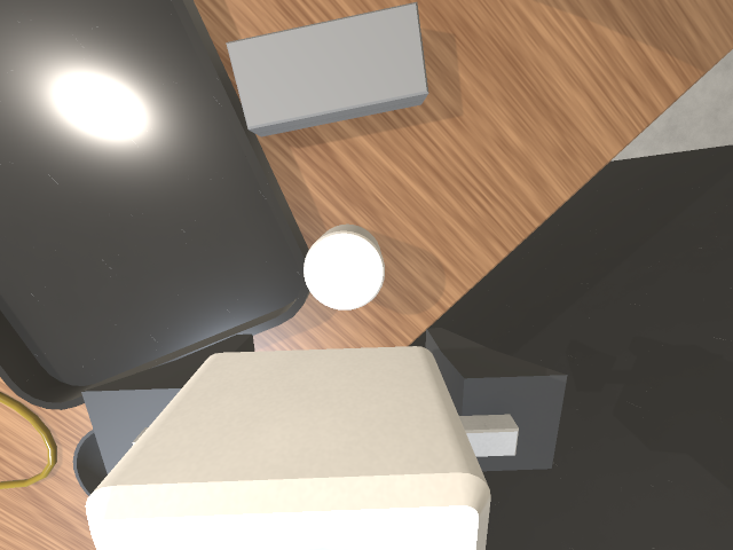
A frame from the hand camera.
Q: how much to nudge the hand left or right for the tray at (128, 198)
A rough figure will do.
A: left by 17 centimetres
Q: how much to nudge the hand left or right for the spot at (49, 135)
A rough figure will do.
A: left by 22 centimetres
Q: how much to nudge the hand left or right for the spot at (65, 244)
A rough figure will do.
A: left by 23 centimetres
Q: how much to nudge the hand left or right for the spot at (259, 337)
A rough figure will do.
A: left by 8 centimetres
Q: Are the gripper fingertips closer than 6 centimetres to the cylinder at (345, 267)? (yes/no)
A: no
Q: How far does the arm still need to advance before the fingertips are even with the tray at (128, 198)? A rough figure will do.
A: 15 centimetres
